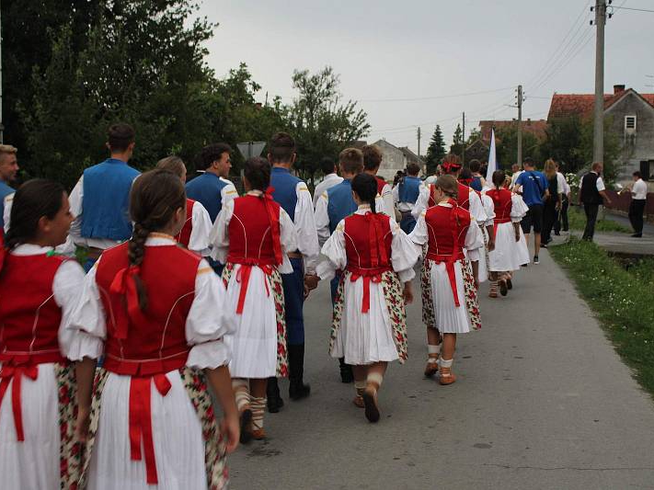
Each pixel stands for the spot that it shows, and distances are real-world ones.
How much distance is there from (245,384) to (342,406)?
1100mm

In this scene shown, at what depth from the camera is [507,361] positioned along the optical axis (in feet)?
26.9

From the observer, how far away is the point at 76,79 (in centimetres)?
1745

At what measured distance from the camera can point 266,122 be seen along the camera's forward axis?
1978 inches

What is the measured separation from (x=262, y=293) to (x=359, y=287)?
85 centimetres

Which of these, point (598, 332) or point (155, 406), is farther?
point (598, 332)

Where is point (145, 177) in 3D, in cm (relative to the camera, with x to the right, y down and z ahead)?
(-73, -27, 328)

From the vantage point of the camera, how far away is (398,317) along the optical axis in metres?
6.37

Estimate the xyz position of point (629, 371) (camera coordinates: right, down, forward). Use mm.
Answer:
(2897, 1215, 7729)

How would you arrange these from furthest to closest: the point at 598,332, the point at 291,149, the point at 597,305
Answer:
the point at 597,305, the point at 598,332, the point at 291,149

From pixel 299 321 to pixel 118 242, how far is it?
1.58 m

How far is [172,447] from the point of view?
3181 millimetres

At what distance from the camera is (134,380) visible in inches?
126

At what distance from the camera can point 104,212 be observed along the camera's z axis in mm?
6218

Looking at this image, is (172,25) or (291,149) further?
(172,25)

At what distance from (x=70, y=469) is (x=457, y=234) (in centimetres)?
479

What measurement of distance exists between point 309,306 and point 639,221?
15380mm

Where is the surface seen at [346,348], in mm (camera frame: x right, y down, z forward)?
(152, 816, 6354)

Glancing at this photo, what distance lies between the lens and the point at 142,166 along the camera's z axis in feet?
65.4

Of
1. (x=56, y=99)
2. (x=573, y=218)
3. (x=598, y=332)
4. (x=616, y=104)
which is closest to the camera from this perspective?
(x=598, y=332)

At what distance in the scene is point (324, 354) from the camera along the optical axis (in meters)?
8.66

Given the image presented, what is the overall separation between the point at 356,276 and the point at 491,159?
1219 centimetres

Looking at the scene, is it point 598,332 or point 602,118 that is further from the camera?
point 602,118
